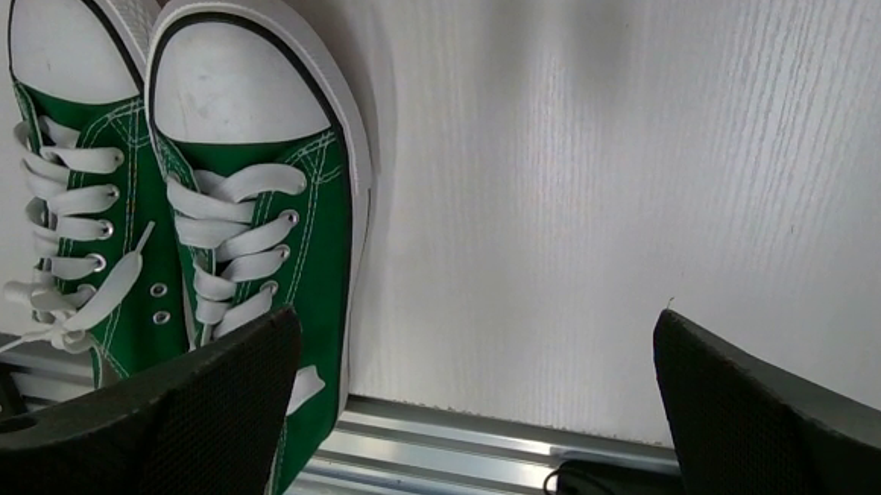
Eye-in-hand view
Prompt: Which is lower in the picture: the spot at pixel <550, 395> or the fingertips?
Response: The spot at pixel <550, 395>.

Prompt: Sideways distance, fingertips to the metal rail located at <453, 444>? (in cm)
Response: 1.7 left

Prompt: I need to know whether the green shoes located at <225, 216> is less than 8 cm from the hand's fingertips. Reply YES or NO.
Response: NO.

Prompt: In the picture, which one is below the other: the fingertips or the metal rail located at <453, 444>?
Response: The metal rail located at <453, 444>.

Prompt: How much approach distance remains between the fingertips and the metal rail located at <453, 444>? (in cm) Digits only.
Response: 6.0

